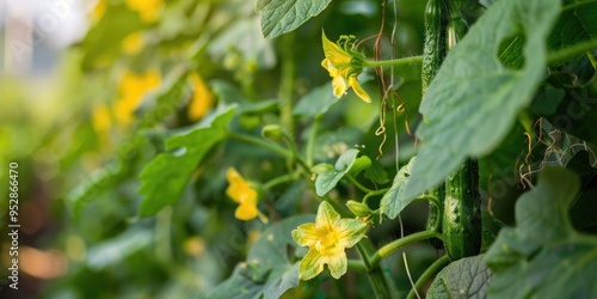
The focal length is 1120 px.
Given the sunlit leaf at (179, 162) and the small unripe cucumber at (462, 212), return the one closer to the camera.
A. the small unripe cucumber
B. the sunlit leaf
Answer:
A.
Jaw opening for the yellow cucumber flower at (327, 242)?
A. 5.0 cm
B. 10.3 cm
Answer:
A.
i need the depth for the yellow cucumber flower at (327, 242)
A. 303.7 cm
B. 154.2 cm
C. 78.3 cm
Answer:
C.
